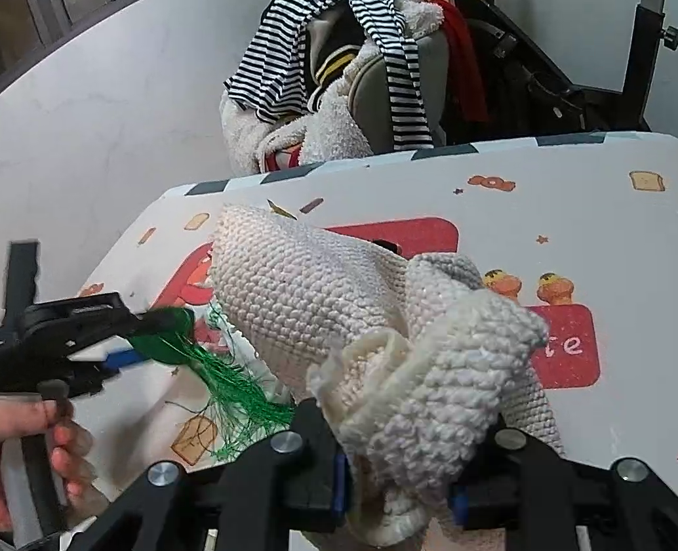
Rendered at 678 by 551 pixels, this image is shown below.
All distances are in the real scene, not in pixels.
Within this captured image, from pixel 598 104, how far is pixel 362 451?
97.2 centimetres

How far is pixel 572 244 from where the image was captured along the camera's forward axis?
32.5 centimetres

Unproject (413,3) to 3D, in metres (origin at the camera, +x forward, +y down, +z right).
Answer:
(0.737, -0.602, 0.144)

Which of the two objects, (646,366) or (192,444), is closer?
(646,366)

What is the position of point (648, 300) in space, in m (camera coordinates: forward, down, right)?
(0.248, 0.022, 0.241)

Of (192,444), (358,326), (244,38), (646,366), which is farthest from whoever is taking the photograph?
(244,38)

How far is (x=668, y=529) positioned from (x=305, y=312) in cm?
9.7

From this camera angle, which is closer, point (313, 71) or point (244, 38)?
point (313, 71)

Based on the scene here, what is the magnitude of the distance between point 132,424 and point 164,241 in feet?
1.154

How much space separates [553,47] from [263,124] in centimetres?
94.2

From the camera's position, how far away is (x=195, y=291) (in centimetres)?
48.6

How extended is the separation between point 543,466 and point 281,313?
0.075 m

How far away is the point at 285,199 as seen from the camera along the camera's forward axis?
58.8 centimetres

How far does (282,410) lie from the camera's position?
0.971ft

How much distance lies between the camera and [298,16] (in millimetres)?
780

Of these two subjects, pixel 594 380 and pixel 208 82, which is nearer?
pixel 594 380

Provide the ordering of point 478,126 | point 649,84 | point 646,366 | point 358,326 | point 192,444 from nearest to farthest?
point 358,326, point 646,366, point 192,444, point 649,84, point 478,126

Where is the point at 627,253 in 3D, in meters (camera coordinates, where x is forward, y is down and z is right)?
(0.291, -0.019, 0.253)

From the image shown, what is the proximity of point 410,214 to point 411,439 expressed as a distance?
0.395m

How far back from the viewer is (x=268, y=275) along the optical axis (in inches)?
4.47

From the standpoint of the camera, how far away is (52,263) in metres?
1.085

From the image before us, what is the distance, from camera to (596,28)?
834 mm

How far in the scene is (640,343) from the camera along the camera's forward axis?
0.748 ft
